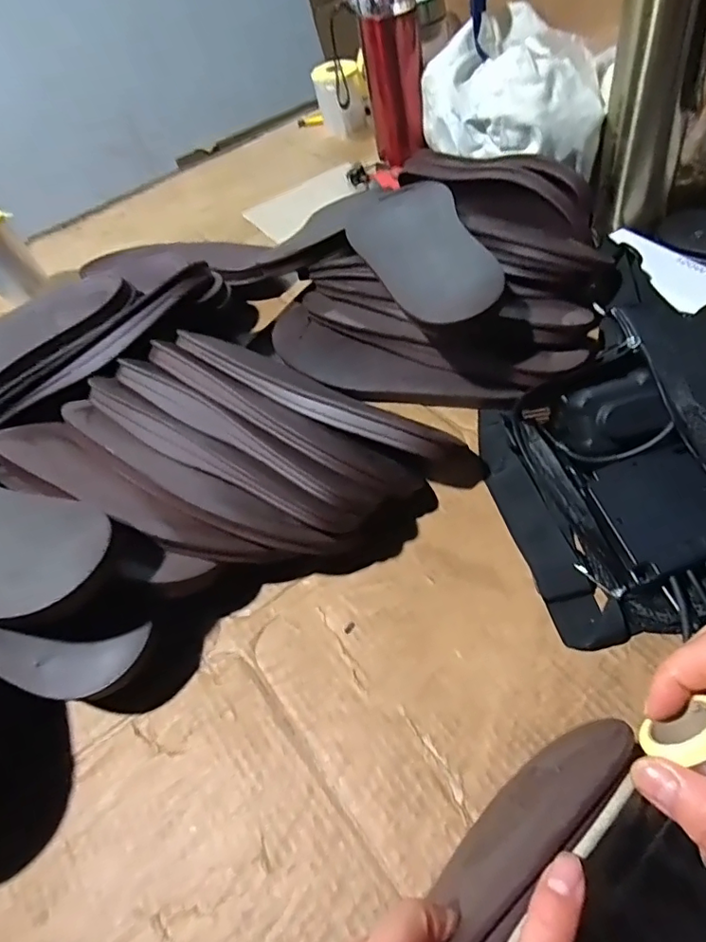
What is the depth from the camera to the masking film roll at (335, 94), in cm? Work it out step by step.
Opposite edges: (332, 60), (351, 137)
Physical size parallel to the image plane ~ 12.6 cm
Size in pixels = sqrt((351 - 332)**2 + (137 - 60)**2) = 79 px
Focal length ~ 530 px
Distance = focal length * physical size / size in pixels = 530 * 12.6 / 79 = 84.5 cm
